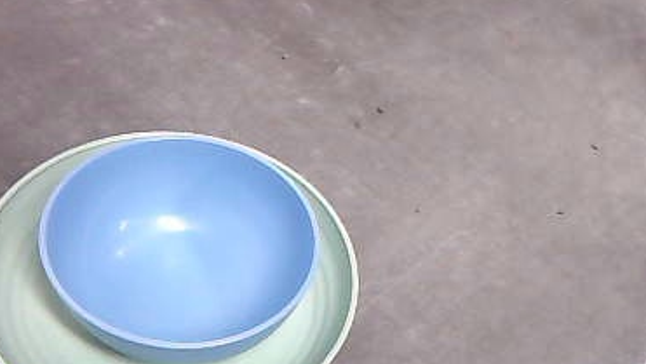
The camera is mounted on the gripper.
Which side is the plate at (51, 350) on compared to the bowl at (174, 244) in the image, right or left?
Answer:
Left
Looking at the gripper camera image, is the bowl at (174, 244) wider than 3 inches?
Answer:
Yes
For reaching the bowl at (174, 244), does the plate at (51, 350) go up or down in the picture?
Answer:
Up
